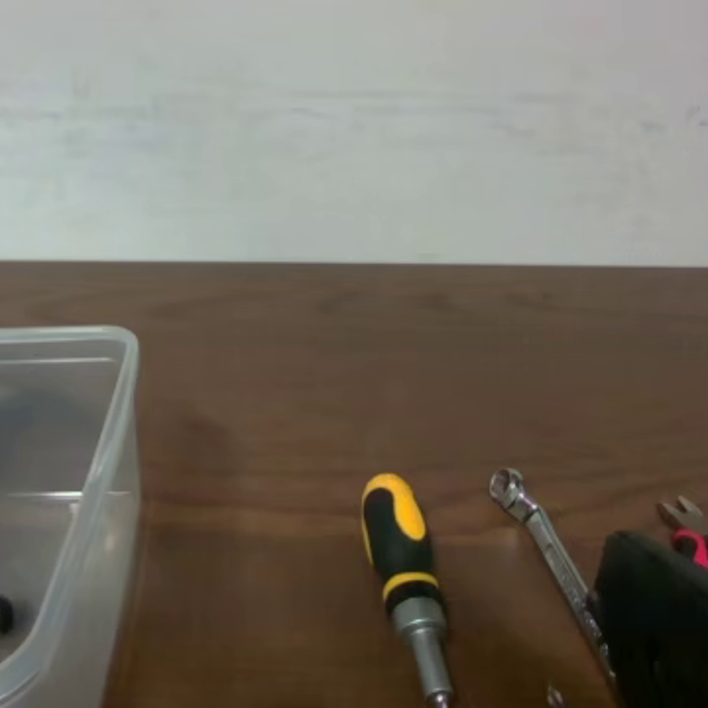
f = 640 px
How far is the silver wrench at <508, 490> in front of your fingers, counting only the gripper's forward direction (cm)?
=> Close to 20.7 cm.
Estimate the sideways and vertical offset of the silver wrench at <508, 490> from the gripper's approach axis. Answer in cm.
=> You'd move 11.7 cm to the right and 13.7 cm down.
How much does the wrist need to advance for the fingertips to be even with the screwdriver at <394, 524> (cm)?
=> About 15.9 cm, forward only.
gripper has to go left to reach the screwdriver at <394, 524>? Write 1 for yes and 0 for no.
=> 0
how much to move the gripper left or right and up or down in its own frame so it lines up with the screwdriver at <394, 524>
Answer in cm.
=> To line the gripper up with the screwdriver at <394, 524> in its own frame, it should move 4.8 cm to the right and 12.0 cm down.
